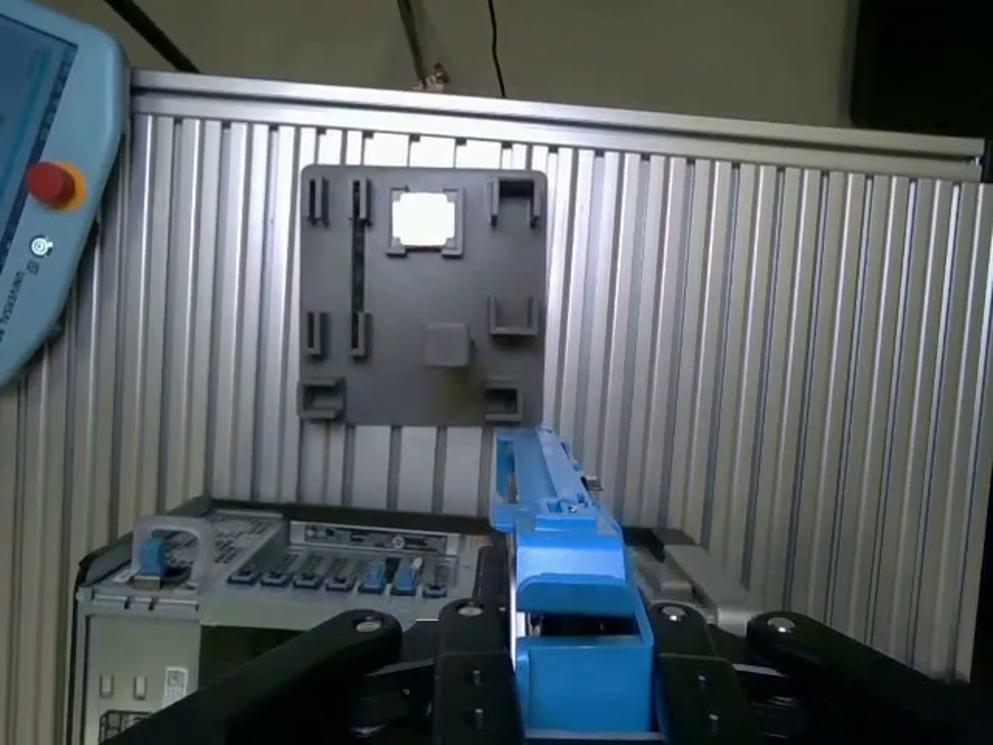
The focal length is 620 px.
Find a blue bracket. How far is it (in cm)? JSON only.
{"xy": [581, 683], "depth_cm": 10.0}
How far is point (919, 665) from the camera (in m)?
0.56
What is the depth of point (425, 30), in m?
1.32
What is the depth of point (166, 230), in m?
0.51
